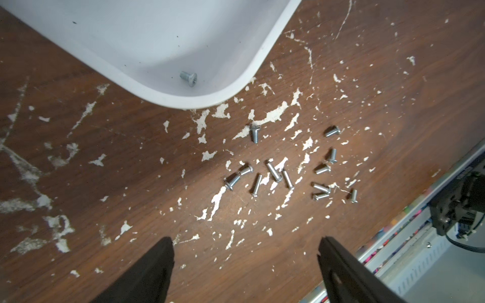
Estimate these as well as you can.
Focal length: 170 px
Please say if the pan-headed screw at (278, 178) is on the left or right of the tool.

Looks like right.

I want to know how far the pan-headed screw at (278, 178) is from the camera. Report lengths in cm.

Roughly 17.8 centimetres.

